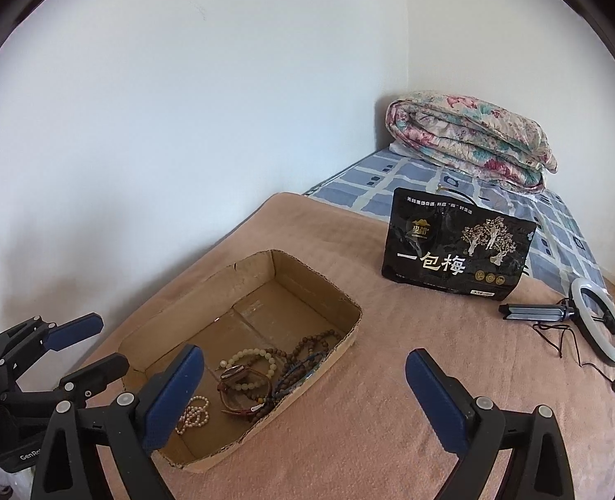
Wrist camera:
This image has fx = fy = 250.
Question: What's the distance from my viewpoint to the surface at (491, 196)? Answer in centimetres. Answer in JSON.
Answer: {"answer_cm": 69.6}

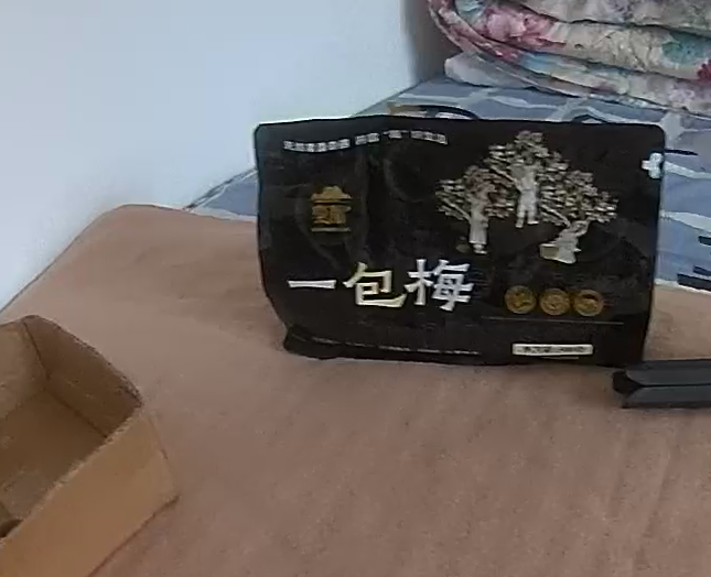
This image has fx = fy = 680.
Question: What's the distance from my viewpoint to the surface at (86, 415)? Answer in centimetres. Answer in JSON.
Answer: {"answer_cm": 40.0}

